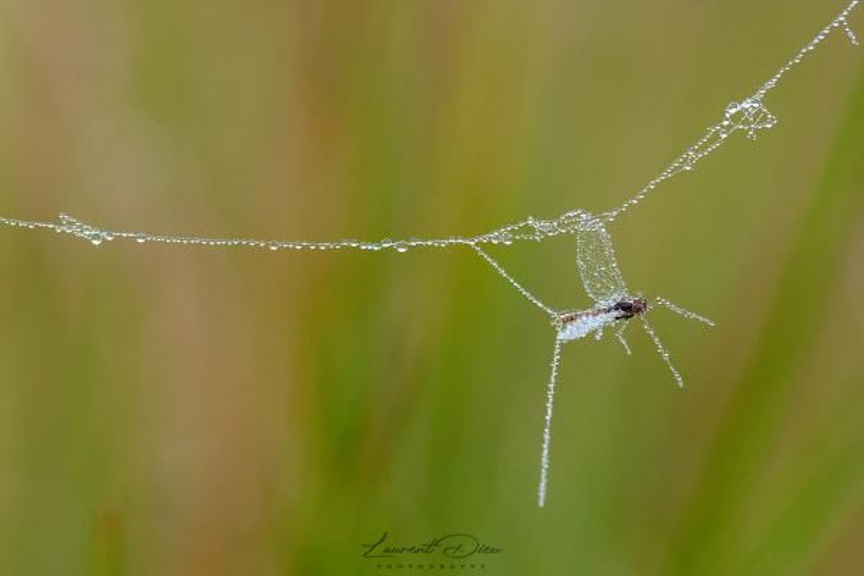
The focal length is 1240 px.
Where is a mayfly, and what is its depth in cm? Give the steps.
Location: (601, 314)
Edge pixels: (540, 504), (604, 225)
Size in pixels = sqrt((604 - 540)**2 + (504 - 225)**2) = 286 px
Actual size ~ 1.7 cm
Depth = focal length * actual size / size in pixels = 1240 * 1.7 / 286 = 7.4 cm
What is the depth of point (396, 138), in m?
0.070
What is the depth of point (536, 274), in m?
0.073
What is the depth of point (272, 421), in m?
0.071
